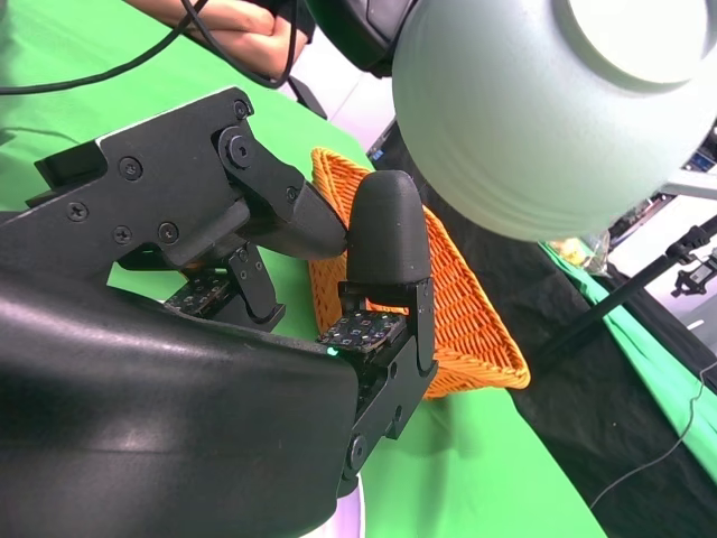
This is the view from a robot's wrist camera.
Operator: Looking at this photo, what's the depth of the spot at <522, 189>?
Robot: 22.8 centimetres
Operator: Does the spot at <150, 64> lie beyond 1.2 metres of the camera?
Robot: nope
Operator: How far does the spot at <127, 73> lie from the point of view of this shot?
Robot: 52.4 centimetres
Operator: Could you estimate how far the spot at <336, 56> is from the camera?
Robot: 230.6 centimetres
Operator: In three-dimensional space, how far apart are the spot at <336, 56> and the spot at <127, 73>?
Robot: 199.6 centimetres
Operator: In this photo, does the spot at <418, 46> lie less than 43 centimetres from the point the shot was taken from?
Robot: yep
